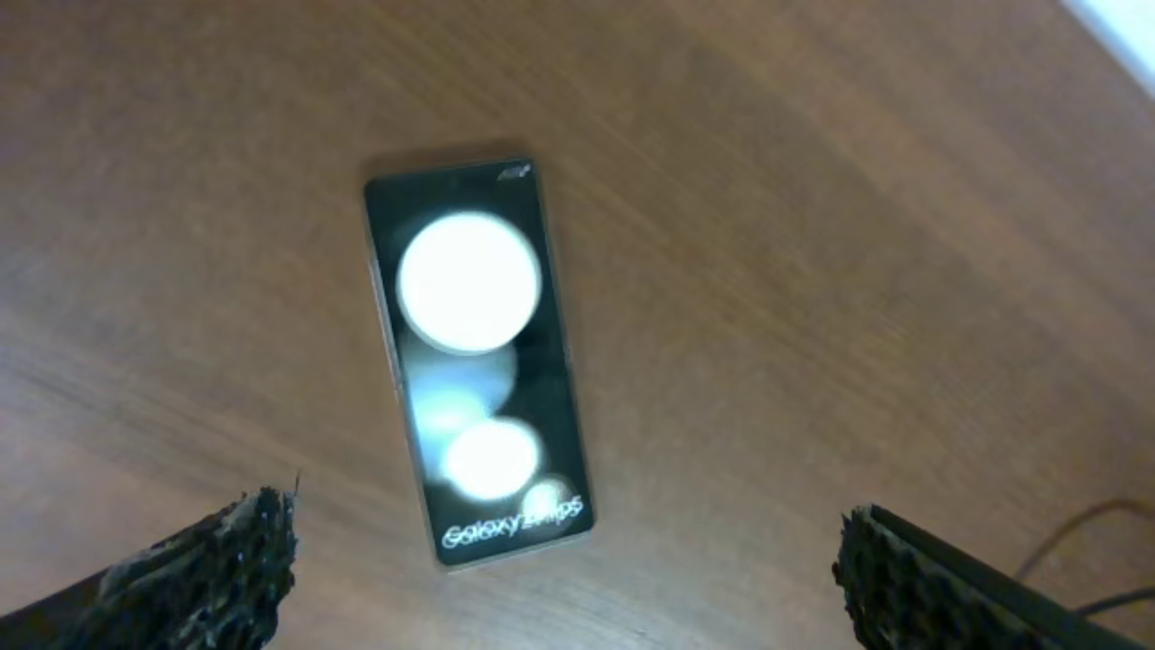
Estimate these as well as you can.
1. Would the phone make it through a 0.032 m-wide passage? Return a boolean.
false
2. From the image, estimate how long the phone really is. I need it in m. A rough figure will do. Leave out the unit.
0.16
